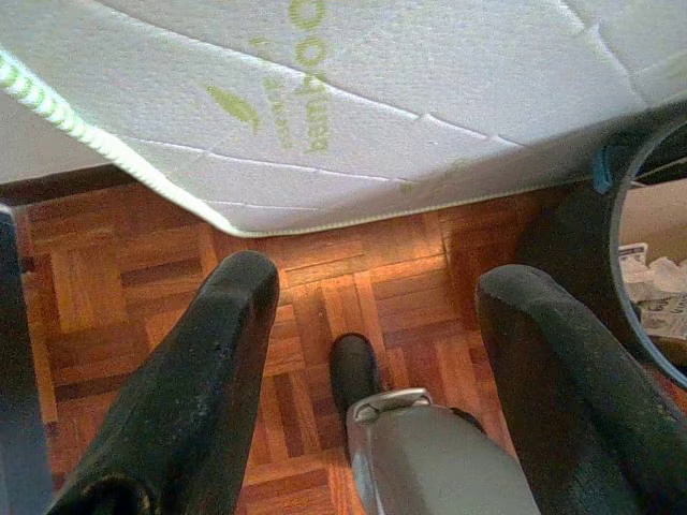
<question>What's the camera depth reading for the reddish wooden parquet floor @ (353,268)? Roughly is fine.</question>
<answer>0.66 meters</answer>
<question>How far is pixel (96,260) away from the reddish wooden parquet floor @ (353,268)? Roughly is fine.</question>
<answer>0.39 meters</answer>
<question>Is pixel (550,133) out past 0.2 meters from the camera?</question>
<answer>yep</answer>
<question>distance from camera to pixel (680,258)? Roughly is fine.</question>
<answer>0.49 meters</answer>
